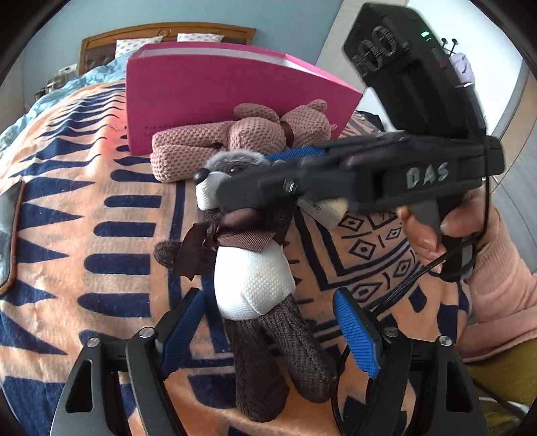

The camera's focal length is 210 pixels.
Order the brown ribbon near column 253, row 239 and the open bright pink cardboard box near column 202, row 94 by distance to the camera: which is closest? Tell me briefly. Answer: The brown ribbon.
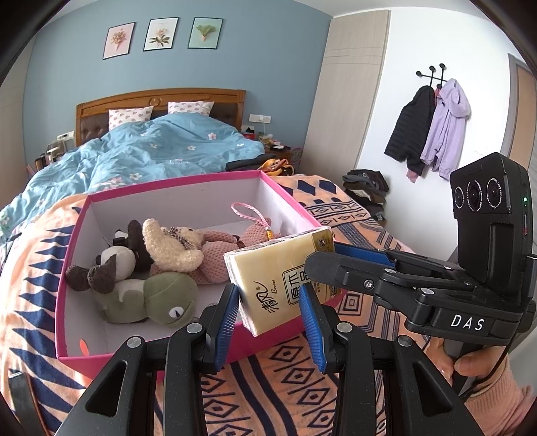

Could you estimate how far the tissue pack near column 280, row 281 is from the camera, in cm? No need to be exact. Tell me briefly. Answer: That's 12 centimeters.
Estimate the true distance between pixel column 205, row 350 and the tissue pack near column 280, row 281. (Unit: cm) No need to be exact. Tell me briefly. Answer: About 7 centimeters, straight-line.
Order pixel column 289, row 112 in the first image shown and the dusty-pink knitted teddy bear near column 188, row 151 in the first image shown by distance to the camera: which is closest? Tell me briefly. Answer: Closer: the dusty-pink knitted teddy bear near column 188, row 151 in the first image shown
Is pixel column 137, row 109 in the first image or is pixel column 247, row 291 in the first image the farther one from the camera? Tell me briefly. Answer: I'd go with pixel column 137, row 109 in the first image.
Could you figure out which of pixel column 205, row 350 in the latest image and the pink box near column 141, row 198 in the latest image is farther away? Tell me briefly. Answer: That's the pink box near column 141, row 198 in the latest image.
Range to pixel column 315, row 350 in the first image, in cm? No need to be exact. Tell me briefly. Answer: The camera is 8 centimeters from pixel column 315, row 350 in the first image.
